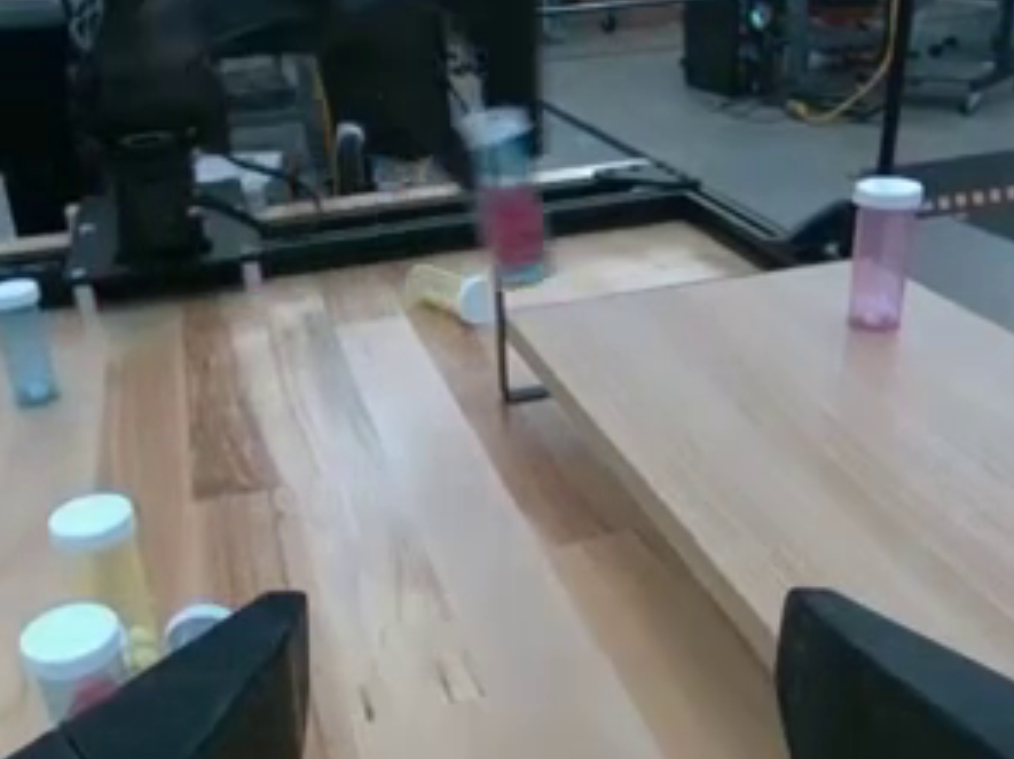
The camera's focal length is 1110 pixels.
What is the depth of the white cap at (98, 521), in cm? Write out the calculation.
True span ≈ 2.7 cm
Endpoints: (49, 530), (133, 516)
Span in the image = sqrt((133 - 49)^2 + (530 - 516)^2) = 85 px
Distance = focal length * true span / span in the image = 1110 * 2.7 / 85 = 35.3 cm
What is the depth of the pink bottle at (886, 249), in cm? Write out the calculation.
True span ≈ 6.4 cm
Endpoints: (884, 328), (889, 181)
Span in the image = sqrt((889 - 884)^2 + (328 - 181)^2) = 147 px
Distance = focal length * true span / span in the image = 1110 * 6.4 / 147 = 48.3 cm
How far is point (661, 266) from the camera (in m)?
0.716
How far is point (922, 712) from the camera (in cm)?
7.8
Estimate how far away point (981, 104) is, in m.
4.679
